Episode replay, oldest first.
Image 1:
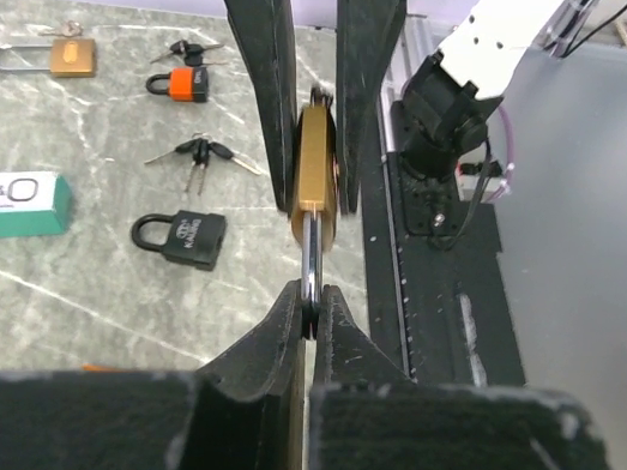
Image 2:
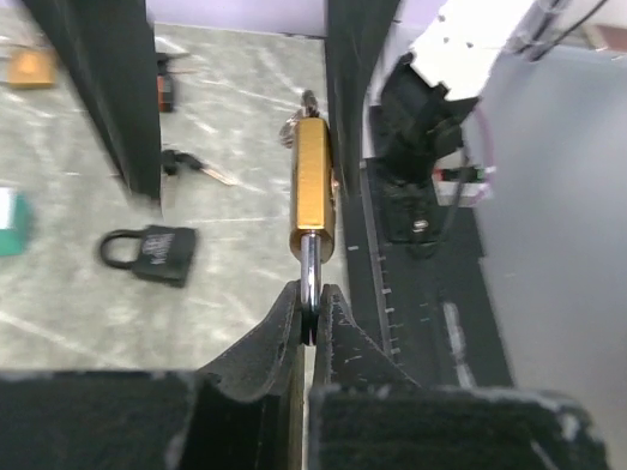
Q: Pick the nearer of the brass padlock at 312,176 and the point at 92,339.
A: brass padlock at 312,176
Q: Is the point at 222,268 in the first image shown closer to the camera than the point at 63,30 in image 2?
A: nope
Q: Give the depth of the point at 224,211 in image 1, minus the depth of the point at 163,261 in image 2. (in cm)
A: 7.6
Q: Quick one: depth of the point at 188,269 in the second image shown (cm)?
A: 44.3
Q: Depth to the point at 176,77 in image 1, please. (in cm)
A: 56.5
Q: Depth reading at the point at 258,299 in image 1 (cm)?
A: 46.1
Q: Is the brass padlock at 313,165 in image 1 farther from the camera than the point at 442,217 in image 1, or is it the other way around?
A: point at 442,217 in image 1
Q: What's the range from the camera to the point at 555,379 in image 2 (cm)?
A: 44.5
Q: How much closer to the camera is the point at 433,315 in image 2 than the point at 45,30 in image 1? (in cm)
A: 14.2
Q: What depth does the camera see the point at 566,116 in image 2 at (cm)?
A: 66.0
